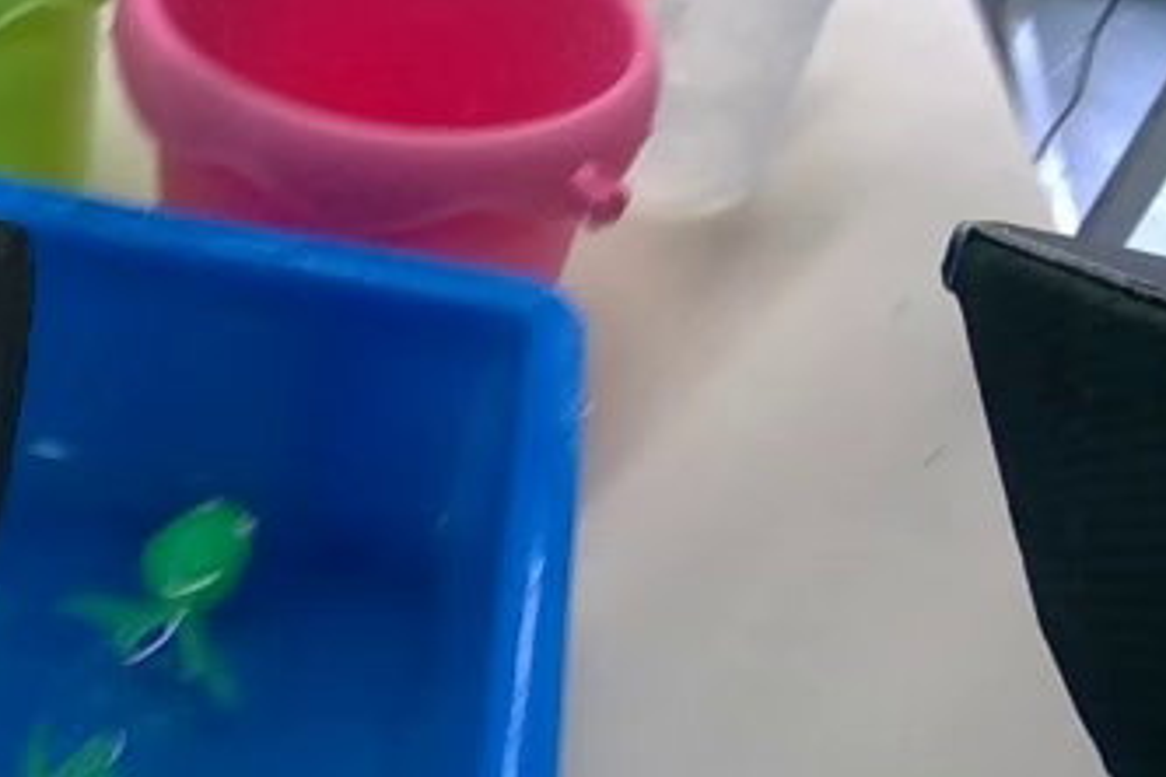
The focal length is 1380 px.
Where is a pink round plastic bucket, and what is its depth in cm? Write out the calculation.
Position in the image: (316, 120)
Edges: (116, 12), (653, 114)
Span in the image = √((653 - 116)² + (114 - 12)²) = 547 px
Real span ≈ 10.4 cm
Depth = focal length · real span / span in the image = 1380 · 10.4 / 547 = 26.2 cm
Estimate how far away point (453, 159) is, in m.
0.241
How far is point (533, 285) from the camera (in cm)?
23.5
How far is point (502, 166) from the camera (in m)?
0.244
